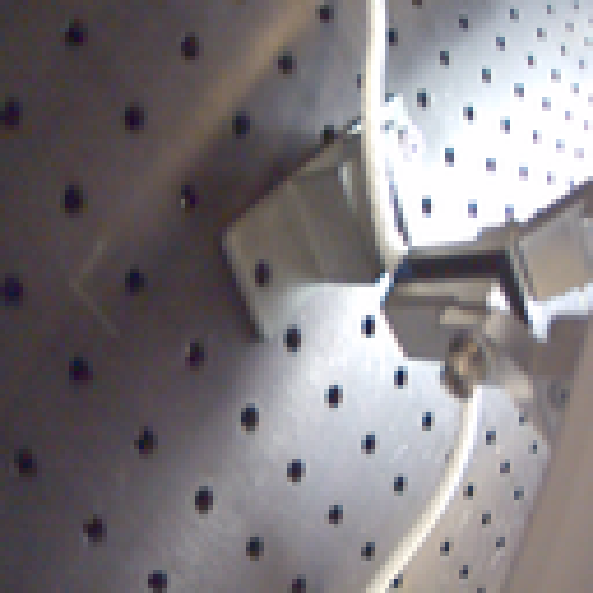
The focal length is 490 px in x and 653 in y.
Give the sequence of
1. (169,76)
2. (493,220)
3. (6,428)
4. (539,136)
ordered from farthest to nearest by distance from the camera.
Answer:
(539,136)
(493,220)
(169,76)
(6,428)

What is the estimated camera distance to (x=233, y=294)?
0.147m

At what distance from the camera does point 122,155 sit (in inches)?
4.91

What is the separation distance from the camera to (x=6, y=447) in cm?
10.9

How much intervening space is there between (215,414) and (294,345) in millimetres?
34

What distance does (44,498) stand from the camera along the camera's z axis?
4.51 inches

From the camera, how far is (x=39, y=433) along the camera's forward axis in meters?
0.114

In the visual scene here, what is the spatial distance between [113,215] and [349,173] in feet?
0.216

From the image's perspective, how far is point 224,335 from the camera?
0.146m

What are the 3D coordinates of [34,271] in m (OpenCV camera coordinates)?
(-0.068, -0.006, 0.112)

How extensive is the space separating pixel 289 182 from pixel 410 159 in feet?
0.180

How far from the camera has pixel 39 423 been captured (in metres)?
0.114

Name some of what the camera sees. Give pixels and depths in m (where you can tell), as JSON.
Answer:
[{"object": "cable", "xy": [474, 428]}, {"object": "silver-grey metal clip", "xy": [303, 220], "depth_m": 0.155}]

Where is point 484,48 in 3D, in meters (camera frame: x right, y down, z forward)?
(0.092, -0.095, 0.221)

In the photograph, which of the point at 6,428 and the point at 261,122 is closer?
the point at 6,428

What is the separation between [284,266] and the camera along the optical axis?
6.02 inches

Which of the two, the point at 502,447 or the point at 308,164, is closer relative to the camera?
the point at 308,164

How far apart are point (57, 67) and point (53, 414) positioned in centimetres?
6.9
